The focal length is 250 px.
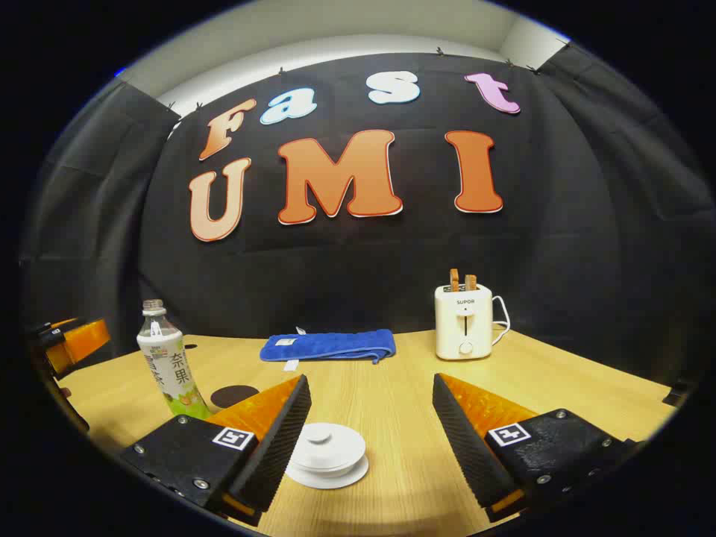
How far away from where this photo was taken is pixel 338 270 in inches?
27.25

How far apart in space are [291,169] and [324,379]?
26.25 inches

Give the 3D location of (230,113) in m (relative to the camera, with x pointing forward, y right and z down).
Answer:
(0.679, -0.532, -0.732)

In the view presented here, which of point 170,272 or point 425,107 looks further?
point 170,272

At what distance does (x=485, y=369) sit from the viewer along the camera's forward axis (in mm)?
361

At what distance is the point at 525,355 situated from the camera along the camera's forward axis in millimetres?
372

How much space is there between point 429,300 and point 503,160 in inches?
22.19

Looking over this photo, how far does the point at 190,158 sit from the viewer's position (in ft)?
2.255

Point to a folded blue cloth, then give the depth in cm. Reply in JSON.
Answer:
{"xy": [329, 346], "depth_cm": 54.7}

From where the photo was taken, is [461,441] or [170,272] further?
[170,272]

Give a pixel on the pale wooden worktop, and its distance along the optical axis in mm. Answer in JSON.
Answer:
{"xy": [394, 417], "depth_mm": 264}

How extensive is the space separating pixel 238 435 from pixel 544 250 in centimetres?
82.6

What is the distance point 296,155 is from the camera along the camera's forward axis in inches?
26.34

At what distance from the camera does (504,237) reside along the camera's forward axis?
618mm

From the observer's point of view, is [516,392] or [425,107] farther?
[425,107]

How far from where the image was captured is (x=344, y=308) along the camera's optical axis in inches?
27.68

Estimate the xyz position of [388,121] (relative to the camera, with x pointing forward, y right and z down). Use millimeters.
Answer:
(631, 95, -542)

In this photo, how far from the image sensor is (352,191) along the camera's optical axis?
66.6 cm

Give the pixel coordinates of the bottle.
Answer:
(167, 361)

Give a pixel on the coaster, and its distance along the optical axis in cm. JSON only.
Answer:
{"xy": [234, 395], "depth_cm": 32.0}

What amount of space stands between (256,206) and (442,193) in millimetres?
570
